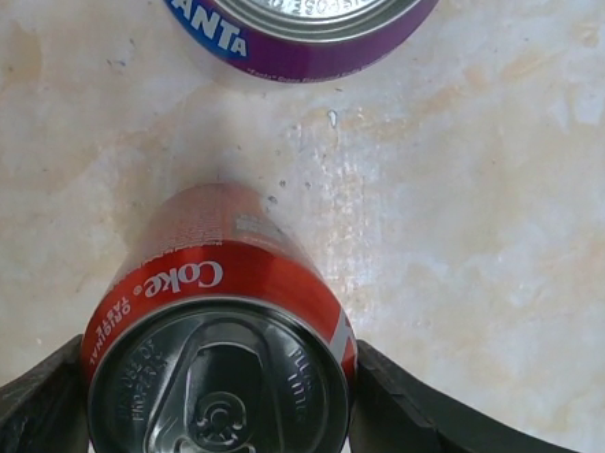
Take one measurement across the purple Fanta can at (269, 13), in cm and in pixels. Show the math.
Physical size ≈ 4.8 cm
Opposite edges: (173, 13), (427, 13)
Apparent size = 427 − 173 = 254 px
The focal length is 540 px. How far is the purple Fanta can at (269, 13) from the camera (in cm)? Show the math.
Depth = focal length × physical size ÷ apparent size = 540 × 4.8 ÷ 254 = 10.2 cm
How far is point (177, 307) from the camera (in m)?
0.11
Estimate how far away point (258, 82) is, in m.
0.20
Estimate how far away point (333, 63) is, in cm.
10.3
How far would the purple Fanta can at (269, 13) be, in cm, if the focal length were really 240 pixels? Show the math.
Depth = focal length × physical size ÷ apparent size = 240 × 4.8 ÷ 254 = 4.5 cm
